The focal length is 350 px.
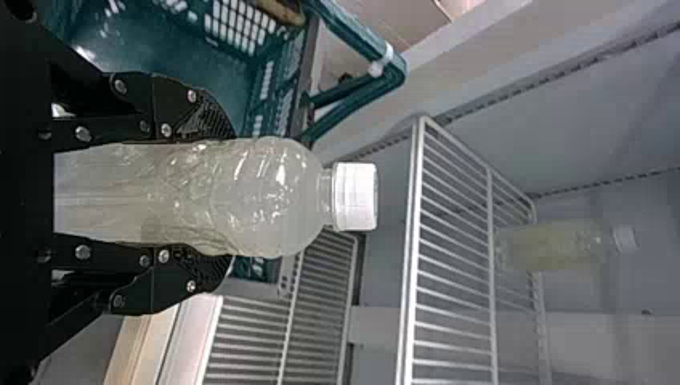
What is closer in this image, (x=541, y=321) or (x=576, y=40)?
(x=576, y=40)

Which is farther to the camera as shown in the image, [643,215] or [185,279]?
[643,215]

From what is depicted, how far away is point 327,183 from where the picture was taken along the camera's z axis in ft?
0.49

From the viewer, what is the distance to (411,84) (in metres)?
0.39

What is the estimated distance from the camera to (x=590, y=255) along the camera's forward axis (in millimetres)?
397

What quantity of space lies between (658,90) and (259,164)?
42.2cm

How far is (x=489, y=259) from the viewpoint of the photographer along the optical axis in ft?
1.52

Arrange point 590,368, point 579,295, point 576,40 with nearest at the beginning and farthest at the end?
point 576,40 < point 590,368 < point 579,295

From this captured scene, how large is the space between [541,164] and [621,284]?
0.682 feet

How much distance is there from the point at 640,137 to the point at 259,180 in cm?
49.1

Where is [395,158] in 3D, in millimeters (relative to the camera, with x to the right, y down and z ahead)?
(78, -52, 547)

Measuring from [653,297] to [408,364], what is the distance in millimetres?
395

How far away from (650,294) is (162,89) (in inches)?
24.49

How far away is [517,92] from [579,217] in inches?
12.09

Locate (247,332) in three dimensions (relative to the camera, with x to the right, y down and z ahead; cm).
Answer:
(-19.0, 27.6, 67.4)

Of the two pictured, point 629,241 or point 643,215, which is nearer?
point 629,241

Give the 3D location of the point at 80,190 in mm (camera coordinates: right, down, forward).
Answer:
(-112, 0, 146)

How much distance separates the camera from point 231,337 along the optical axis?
65.1 centimetres

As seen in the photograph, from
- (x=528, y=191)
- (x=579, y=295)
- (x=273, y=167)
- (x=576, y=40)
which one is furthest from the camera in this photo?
(x=528, y=191)

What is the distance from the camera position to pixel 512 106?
40.2 cm

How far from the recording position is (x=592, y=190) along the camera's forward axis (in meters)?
0.55

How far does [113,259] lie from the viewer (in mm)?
117

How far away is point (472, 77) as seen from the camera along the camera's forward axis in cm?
37.2
